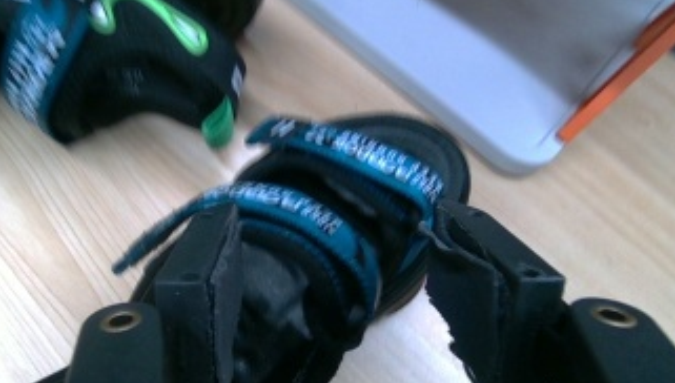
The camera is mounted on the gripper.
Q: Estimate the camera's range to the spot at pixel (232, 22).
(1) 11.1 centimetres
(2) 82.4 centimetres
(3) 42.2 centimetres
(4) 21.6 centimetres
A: 4
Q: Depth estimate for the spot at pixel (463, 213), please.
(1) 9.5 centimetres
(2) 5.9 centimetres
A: 1
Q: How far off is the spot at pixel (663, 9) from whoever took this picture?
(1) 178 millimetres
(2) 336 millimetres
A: 2
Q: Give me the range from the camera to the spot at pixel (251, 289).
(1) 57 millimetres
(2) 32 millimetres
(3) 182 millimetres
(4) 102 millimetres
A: 4
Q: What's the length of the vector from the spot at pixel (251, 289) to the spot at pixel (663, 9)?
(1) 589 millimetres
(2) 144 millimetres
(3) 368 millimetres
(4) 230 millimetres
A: 3
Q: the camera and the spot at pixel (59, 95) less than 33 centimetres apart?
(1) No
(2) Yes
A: 2
